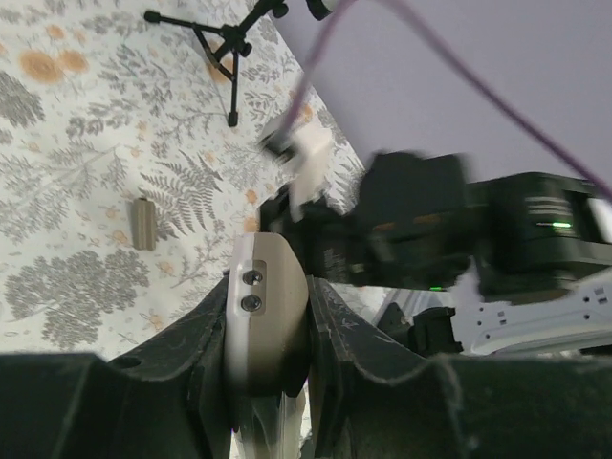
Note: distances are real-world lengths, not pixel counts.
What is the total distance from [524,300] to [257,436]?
0.763ft

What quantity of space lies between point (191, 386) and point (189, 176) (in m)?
0.485

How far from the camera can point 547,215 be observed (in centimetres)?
26.7

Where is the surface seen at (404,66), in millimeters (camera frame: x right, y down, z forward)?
(181, -300, 768)

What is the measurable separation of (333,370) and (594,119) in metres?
0.782

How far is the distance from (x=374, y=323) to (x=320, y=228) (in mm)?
411

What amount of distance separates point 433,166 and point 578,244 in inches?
4.31

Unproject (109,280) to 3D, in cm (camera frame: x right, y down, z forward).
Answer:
(-19.5, 5.1, 39.6)

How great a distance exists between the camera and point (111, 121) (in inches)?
18.26

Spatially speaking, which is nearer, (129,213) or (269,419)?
(269,419)

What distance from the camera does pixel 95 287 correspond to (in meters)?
0.384

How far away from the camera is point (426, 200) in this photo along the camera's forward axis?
229 millimetres

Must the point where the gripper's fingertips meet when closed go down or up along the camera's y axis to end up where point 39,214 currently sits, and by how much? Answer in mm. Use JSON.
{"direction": "up", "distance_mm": 34}

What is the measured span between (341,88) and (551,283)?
2.166 ft

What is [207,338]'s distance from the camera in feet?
0.288

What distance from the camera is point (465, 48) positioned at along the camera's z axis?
2.339 feet

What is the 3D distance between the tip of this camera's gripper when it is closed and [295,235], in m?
0.157

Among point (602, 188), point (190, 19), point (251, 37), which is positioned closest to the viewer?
point (602, 188)

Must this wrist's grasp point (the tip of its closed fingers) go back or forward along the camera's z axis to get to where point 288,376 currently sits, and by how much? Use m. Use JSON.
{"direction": "back", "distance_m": 0.048}

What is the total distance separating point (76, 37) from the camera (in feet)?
1.543

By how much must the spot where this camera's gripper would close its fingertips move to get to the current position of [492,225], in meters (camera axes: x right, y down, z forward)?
(0.135, -0.023, 0.134)

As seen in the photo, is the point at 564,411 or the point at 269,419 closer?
the point at 564,411

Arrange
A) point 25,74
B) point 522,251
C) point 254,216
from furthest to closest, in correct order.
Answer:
1. point 254,216
2. point 25,74
3. point 522,251

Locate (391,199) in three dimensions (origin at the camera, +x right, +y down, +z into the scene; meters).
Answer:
(0.048, -0.017, 0.236)

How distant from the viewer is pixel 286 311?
104 mm

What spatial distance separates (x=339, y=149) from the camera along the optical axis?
2.680 feet

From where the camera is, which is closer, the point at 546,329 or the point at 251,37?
the point at 546,329
